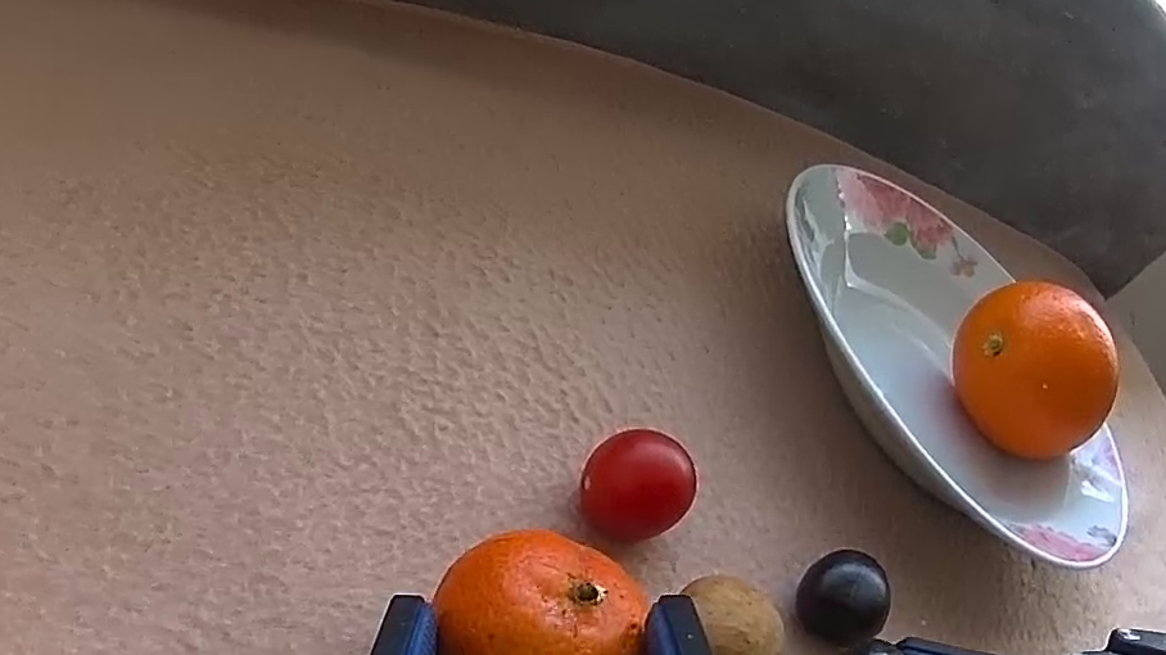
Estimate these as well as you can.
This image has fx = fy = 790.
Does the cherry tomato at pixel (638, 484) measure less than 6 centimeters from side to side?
yes

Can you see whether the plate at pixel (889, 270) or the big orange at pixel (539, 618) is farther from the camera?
The plate lies farther out.

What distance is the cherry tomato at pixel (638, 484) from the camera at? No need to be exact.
Somewhere near 16 centimeters.

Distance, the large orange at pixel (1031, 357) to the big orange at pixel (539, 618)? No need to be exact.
Close to 20 centimeters.

